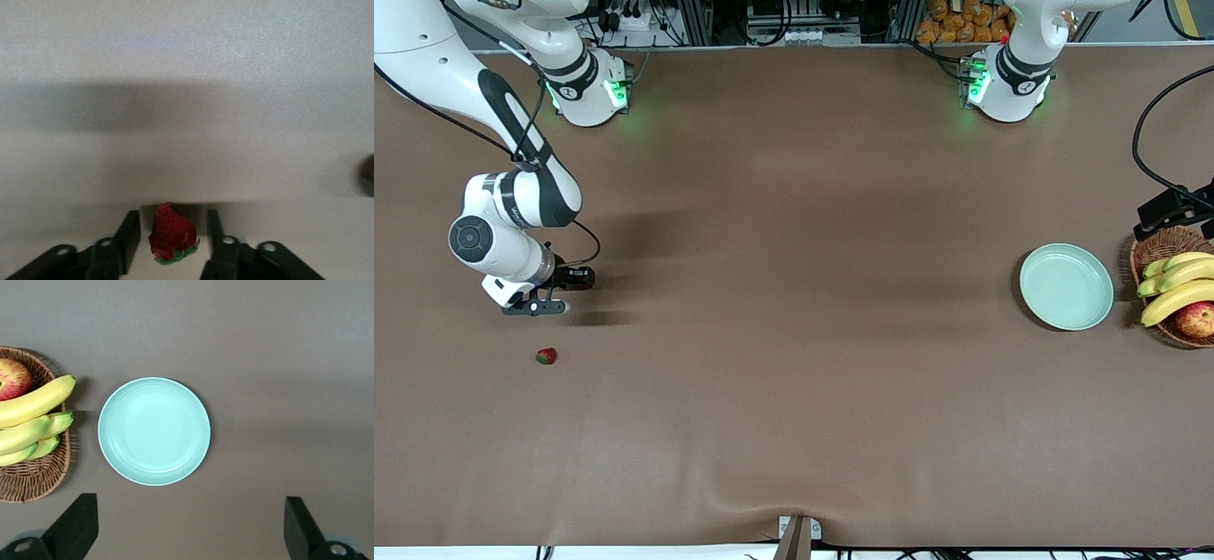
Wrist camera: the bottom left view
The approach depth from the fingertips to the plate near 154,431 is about 413 mm.
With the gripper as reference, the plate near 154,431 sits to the left.
